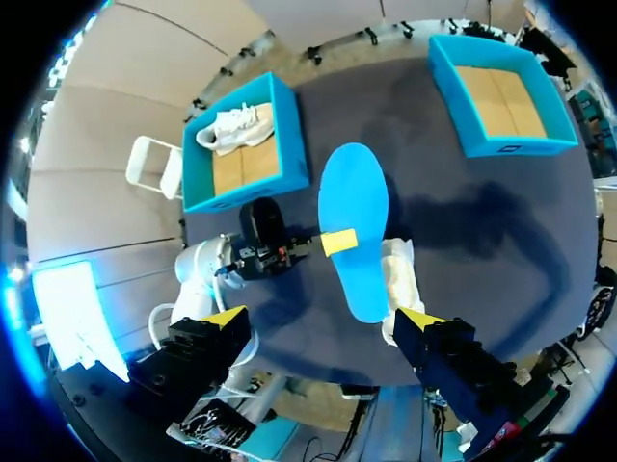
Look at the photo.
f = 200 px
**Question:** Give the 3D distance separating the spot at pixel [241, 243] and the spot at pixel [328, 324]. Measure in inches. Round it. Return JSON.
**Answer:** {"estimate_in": 15}

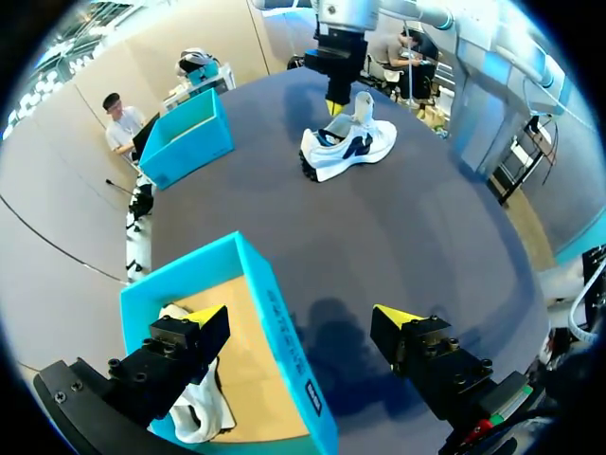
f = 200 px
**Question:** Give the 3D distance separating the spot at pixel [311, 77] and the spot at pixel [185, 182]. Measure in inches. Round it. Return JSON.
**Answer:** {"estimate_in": 32}

